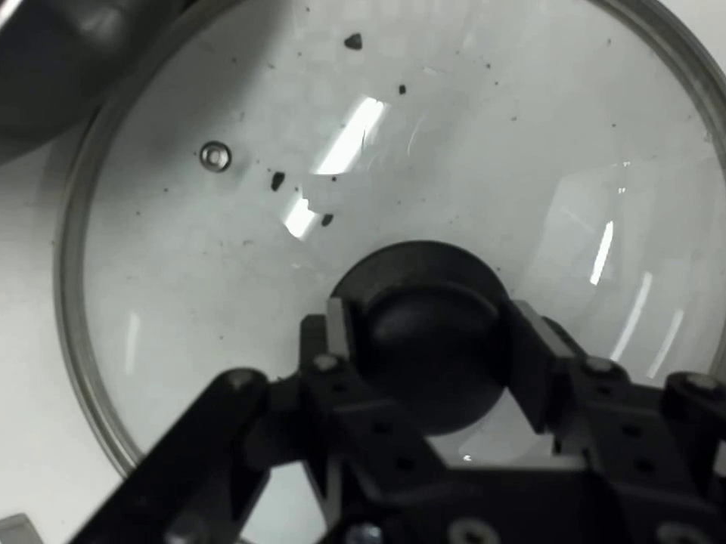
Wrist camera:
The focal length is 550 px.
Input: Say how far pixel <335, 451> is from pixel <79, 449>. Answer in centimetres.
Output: 17.0 cm.
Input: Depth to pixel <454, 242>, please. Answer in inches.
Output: 8.2 in.
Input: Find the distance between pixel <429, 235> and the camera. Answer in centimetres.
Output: 20.8 cm.
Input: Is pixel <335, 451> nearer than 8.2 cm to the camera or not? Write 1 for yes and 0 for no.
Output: 0
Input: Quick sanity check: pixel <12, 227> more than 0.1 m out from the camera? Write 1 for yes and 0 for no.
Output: 1
